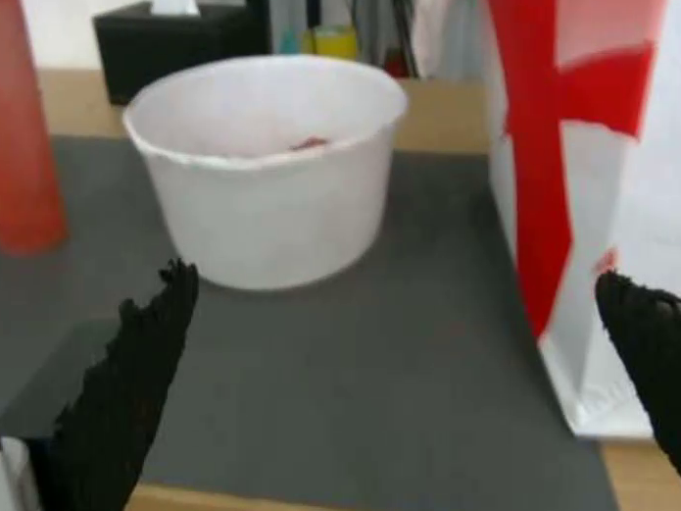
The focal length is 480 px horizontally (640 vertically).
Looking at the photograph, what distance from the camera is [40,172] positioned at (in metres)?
0.42

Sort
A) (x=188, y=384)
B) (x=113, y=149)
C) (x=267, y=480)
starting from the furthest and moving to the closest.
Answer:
(x=113, y=149), (x=188, y=384), (x=267, y=480)

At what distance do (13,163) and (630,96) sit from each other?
44.4 cm

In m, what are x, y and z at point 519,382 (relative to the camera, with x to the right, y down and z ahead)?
(0.120, 0.064, 0.311)

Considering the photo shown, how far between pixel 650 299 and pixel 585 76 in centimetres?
15.6

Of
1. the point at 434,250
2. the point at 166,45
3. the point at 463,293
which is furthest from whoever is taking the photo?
the point at 166,45

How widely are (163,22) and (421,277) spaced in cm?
49.2

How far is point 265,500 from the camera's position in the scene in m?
0.26

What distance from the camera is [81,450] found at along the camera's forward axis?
7.5 centimetres

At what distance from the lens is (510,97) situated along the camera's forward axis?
0.29 metres

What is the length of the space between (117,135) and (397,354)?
0.49 metres

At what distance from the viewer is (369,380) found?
31.7 cm

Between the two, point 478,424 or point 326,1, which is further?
point 326,1

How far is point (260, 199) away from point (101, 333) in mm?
249

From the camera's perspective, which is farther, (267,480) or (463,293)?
(463,293)

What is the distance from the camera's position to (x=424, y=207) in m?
0.48

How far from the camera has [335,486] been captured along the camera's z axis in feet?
0.86

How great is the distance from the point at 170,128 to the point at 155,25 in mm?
288

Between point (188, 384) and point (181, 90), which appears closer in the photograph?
point (188, 384)

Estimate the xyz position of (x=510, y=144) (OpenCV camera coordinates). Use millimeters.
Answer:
(106, -52, 296)

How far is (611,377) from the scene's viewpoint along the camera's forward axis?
0.26m

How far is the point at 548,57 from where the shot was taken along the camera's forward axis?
246 mm

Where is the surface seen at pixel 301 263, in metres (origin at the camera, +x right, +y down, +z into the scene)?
(-0.030, 0.005, 0.371)
